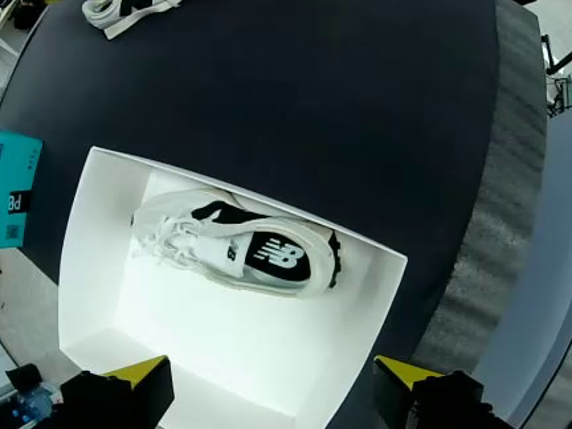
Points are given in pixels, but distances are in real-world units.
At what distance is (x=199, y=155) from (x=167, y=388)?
37.2 cm

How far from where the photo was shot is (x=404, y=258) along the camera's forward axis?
0.721 ft

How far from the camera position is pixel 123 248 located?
15.93 inches

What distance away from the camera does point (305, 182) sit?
38.1cm

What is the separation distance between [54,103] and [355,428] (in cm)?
96.8

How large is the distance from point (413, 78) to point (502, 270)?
0.318 meters

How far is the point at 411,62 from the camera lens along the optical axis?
0.365 metres

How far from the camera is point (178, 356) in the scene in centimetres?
39.5

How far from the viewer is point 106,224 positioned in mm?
352

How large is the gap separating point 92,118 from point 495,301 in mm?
808

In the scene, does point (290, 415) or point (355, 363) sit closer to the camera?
point (355, 363)

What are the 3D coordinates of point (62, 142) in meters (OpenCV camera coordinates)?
(-0.501, -0.189, 0.476)

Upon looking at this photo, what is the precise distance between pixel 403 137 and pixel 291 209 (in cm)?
22.4

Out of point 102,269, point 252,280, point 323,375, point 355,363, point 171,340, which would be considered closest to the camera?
point 355,363

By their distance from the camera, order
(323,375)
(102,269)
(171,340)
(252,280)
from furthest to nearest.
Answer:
(171,340) > (102,269) > (323,375) > (252,280)

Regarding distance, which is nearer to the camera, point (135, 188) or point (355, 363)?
point (355, 363)

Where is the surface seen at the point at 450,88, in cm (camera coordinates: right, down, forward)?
(25.6, -20.8, 35.3)

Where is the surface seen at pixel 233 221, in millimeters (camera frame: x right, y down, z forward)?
(-59, 8, 312)

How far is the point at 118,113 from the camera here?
1.466 feet

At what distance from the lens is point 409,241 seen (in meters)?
0.353

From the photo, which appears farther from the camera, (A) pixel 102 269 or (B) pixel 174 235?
(A) pixel 102 269

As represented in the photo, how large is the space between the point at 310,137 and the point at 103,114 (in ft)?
1.360

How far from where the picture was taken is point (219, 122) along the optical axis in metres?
0.407
